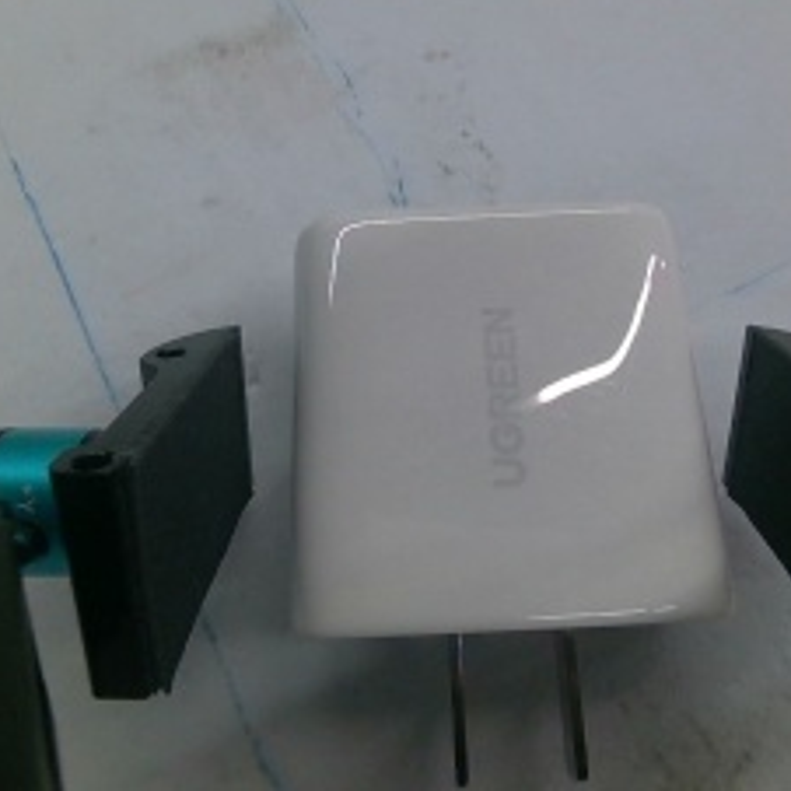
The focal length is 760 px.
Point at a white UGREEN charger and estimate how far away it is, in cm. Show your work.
Pixel: (495, 432)
Opposite edges: (295, 500), (712, 488)
Apparent size = sqrt((712 - 295)^2 + (500 - 488)^2) = 417 px
True size: about 4.4 cm
Depth = focal length * true size / apparent size = 760 * 4.4 / 417 = 8.0 cm
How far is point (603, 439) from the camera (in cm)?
8.3
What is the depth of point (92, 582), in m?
0.07
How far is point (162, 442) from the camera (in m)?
0.07
